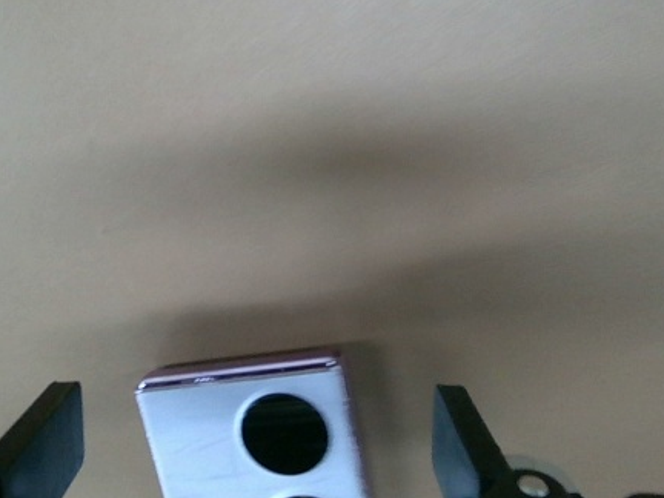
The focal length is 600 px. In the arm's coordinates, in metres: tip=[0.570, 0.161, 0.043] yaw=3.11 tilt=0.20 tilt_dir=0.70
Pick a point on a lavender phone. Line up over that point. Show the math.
Lavender phone: pixel (203, 458)
Where the gripper would land: (288, 315)
Error right in the image ≈ -0.029 m
Error up in the image ≈ -0.050 m
Image right, in the arm's axes = (cos(yaw), sin(yaw)) = (cos(3.11), sin(3.11)) = (-1.000, 0.032)
Image up, in the arm's axes = (-sin(yaw), cos(yaw)) = (-0.032, -1.000)
Move = error right × image right + error up × image up = -0.029 × (-1.000, 0.032) + (-0.050) × (-0.032, -1.000) = (0.031, 0.049) m
Target = tip + move = (0.570, 0.161) + (0.031, 0.049) = (0.601, 0.210) m
Length of the move = √(0.031² + 0.049²) = 0.058 m
Lined up before the move (within 0.02 m)? 0.058 ≥ 0.02, so no
